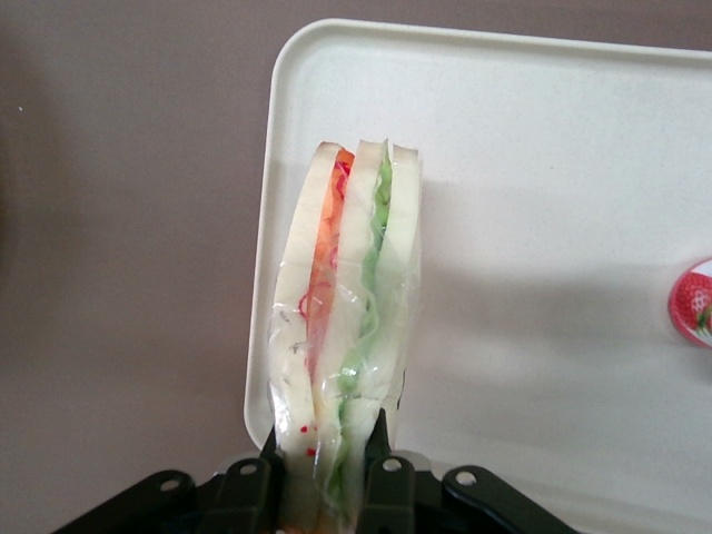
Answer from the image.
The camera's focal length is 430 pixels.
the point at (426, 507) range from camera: 3.7 inches.
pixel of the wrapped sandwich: (347, 346)
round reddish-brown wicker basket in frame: No.
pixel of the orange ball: No orange ball visible.
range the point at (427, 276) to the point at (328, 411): 5.1 inches.
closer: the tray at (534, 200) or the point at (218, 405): The tray at (534, 200).
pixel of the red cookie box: No red cookie box in view.
